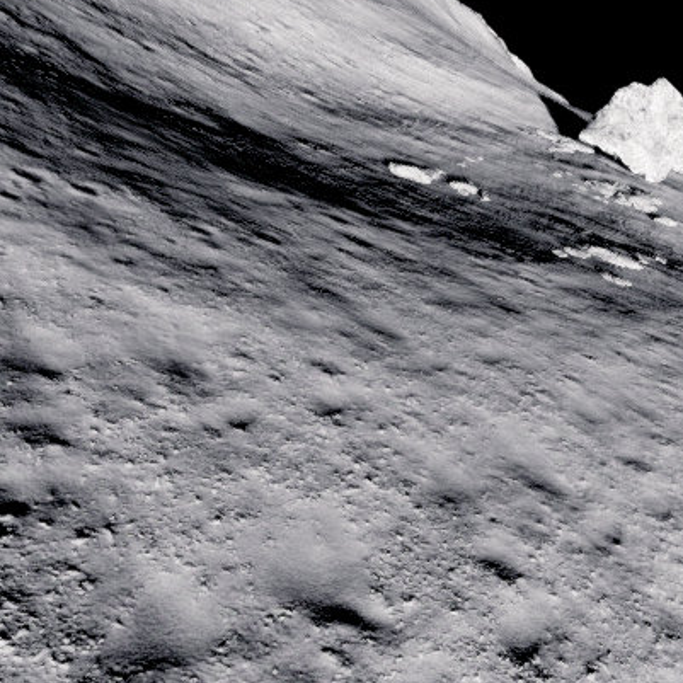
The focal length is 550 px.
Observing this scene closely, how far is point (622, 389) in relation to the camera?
37.6ft

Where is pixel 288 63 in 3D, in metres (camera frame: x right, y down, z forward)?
(-3.08, -17.59, 35.21)

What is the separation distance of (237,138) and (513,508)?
51.9ft

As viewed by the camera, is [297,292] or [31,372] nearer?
[31,372]

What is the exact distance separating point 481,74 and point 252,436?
5320cm

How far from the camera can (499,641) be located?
619 cm

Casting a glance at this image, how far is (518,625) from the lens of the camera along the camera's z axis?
6.40 m

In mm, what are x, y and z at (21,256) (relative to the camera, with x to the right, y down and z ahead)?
(-4931, -1343, 9278)

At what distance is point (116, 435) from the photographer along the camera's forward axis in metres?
7.04

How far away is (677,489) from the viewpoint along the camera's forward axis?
9.21 meters

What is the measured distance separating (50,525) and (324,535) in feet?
9.39

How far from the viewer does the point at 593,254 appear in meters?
19.6

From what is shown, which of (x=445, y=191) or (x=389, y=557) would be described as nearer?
(x=389, y=557)

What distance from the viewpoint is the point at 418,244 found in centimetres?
1530

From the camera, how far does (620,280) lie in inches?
678

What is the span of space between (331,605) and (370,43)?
48.2 m

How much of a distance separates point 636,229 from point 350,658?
2593cm

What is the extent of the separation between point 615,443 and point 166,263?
904 centimetres

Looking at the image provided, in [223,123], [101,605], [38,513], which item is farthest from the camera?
[223,123]

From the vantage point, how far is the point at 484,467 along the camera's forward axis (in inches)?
331

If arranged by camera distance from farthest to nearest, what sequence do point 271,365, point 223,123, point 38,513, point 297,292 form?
point 223,123
point 297,292
point 271,365
point 38,513

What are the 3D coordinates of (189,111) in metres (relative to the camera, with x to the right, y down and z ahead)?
(-5.19, -8.15, 20.14)
